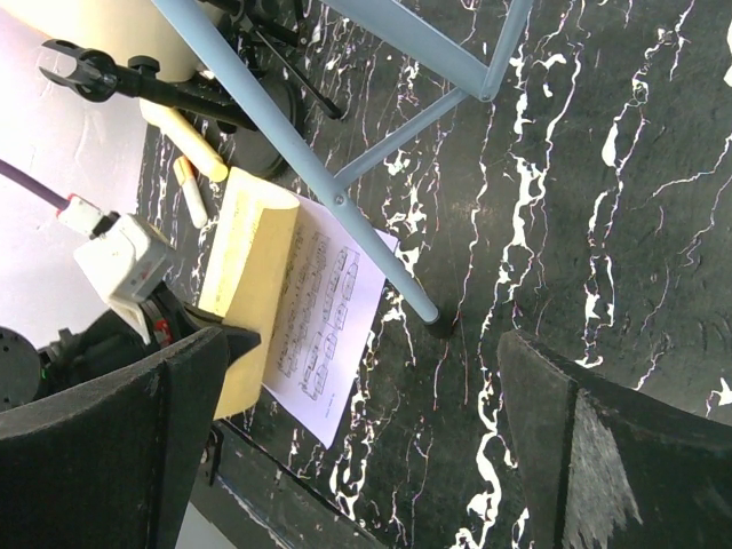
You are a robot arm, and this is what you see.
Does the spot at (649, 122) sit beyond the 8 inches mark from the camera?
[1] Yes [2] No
[1]
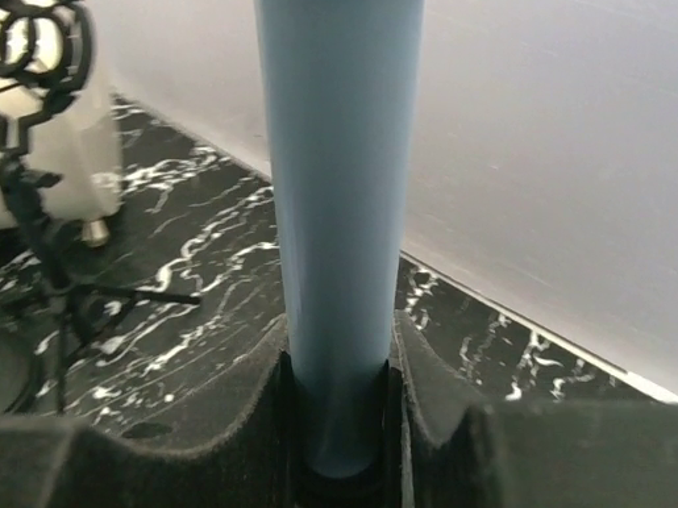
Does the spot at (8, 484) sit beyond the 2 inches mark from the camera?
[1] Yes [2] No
[2]
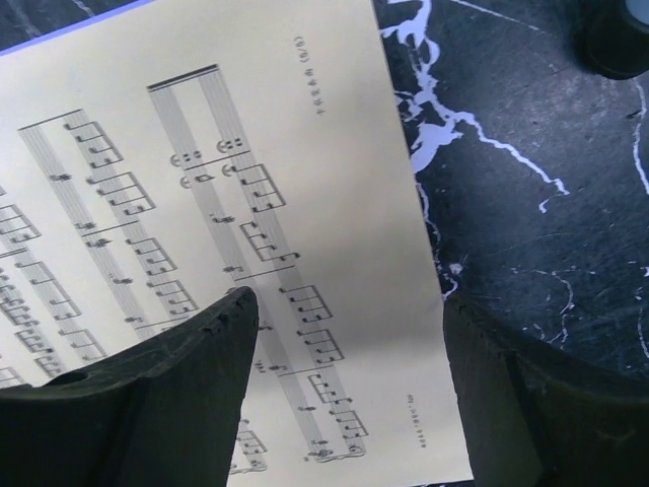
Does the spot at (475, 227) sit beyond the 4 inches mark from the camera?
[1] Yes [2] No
[1]
